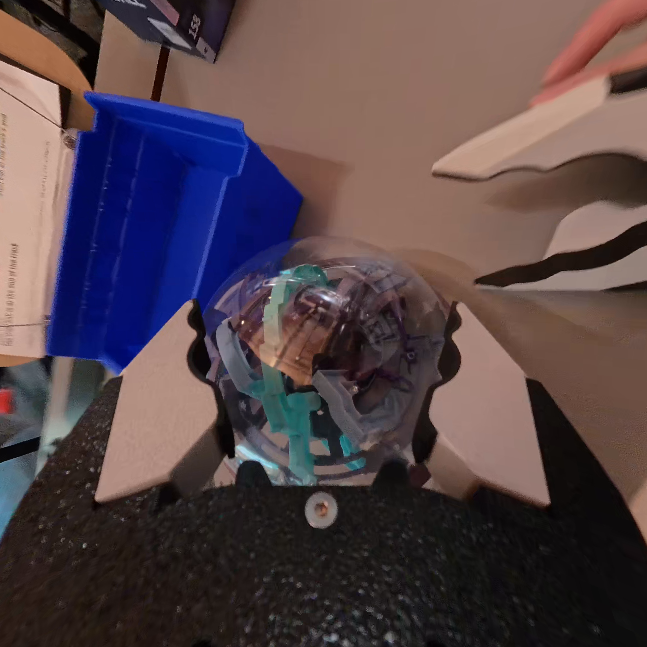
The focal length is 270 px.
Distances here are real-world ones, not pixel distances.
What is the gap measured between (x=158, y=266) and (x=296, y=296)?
33.1 centimetres

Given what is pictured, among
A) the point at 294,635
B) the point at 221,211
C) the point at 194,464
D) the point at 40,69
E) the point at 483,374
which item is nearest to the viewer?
the point at 294,635

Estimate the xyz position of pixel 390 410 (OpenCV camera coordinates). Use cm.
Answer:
(3.1, 4.1, 12.6)

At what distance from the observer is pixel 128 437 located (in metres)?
0.07

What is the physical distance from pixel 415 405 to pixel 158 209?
1.224 ft

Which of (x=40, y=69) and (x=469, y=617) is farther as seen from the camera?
(x=40, y=69)

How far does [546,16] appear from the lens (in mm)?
185

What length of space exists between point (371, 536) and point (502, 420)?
0.05m

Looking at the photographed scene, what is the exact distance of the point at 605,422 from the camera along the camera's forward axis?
0.18 m

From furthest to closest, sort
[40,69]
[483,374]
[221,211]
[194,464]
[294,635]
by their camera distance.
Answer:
[40,69], [221,211], [483,374], [194,464], [294,635]

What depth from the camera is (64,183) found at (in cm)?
27.3

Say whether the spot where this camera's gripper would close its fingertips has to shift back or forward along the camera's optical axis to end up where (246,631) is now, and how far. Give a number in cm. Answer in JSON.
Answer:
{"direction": "back", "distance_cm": 11.5}

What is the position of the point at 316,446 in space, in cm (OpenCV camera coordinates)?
(-0.3, 5.6, 12.3)

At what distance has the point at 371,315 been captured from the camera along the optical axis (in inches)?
4.81

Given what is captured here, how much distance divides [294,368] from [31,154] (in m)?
0.35

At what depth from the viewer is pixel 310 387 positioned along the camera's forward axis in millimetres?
119

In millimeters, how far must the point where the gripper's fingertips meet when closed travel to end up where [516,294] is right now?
148

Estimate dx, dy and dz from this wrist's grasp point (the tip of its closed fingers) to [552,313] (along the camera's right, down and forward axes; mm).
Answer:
(159, 7, 36)

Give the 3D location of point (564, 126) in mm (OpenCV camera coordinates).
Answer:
(91, -74, 103)

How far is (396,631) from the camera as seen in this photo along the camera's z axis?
0.123 ft

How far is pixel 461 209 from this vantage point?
211 millimetres

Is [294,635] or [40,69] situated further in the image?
[40,69]

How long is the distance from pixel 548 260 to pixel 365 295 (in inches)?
4.90

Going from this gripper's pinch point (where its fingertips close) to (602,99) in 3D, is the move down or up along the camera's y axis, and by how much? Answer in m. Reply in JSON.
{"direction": "up", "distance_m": 0.064}

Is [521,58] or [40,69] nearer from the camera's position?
[521,58]

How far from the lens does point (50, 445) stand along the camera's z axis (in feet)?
1.75

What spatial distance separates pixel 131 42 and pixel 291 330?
21.54 inches
